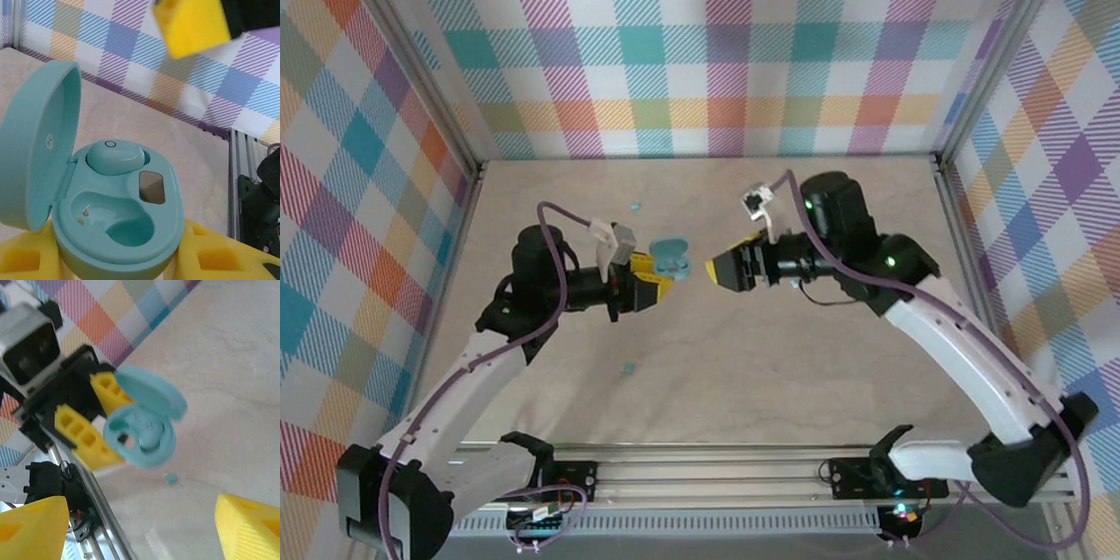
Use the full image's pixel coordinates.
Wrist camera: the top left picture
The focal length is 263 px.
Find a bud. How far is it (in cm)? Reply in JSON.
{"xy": [115, 158], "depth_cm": 9.0}
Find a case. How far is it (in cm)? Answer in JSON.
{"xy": [127, 246], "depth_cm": 6.5}
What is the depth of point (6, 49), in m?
0.784
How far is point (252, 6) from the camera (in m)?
0.169
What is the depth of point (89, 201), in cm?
8.0
